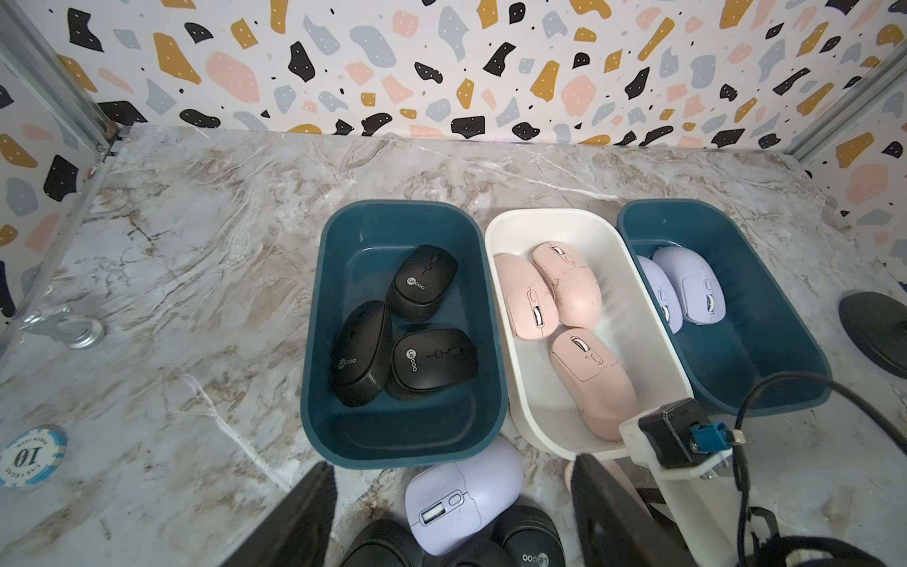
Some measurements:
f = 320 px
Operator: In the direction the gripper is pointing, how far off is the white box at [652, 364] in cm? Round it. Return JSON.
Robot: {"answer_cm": 19}
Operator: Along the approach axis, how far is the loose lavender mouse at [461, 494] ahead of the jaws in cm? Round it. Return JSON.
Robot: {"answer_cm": 10}
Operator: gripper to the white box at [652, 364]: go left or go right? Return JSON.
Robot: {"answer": "right"}
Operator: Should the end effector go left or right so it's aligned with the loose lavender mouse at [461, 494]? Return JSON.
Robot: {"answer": "right"}
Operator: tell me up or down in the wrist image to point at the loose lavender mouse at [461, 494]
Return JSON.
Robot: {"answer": "down"}
